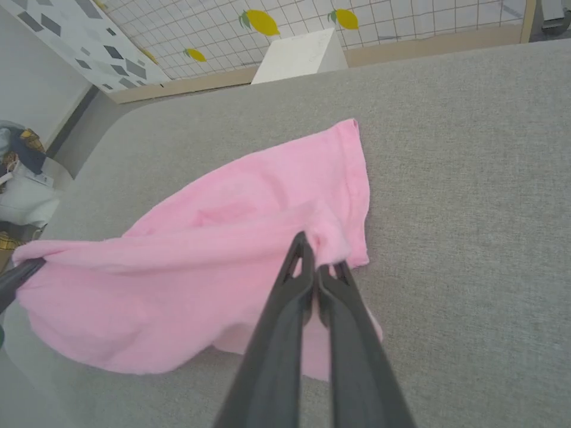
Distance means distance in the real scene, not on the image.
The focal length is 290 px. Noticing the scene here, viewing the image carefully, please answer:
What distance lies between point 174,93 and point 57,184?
709 millimetres

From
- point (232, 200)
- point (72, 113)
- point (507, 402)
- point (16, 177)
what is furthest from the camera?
point (72, 113)

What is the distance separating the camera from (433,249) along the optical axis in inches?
8.45

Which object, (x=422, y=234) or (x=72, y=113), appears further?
(x=72, y=113)

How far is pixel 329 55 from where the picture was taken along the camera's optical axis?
793 mm

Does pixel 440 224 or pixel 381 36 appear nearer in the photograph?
pixel 440 224

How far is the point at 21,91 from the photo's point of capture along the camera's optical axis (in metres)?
1.613

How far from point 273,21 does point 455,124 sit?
2.584 feet

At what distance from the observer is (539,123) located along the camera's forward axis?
222 mm

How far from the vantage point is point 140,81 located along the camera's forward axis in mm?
1365

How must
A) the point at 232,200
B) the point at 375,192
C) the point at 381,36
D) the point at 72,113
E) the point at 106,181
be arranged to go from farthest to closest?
the point at 72,113 > the point at 381,36 > the point at 106,181 > the point at 232,200 > the point at 375,192

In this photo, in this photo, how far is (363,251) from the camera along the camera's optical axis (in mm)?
235

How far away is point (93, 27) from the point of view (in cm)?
113.1

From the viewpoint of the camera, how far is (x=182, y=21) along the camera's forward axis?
0.964m

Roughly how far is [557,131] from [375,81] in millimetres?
188

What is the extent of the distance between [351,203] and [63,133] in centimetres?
212.5

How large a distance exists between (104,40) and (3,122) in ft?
1.907

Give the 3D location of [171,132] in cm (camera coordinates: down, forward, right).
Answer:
(-13.2, 48.5, -18.3)

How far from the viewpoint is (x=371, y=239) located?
0.790 feet

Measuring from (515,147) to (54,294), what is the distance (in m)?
0.398

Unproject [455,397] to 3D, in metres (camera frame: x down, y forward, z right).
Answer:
(0.115, 0.174, 0.106)

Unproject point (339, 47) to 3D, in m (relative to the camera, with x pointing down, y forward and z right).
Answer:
(-0.483, 0.835, 0.157)
